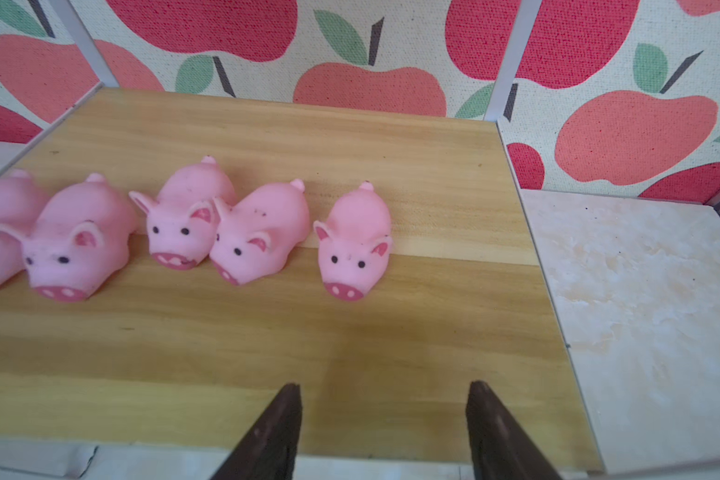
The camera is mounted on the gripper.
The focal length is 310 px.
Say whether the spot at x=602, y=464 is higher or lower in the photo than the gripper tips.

Lower.

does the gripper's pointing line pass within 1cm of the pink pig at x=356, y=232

No.

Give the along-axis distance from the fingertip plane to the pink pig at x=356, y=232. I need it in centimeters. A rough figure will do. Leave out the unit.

5

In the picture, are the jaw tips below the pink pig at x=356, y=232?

Yes.

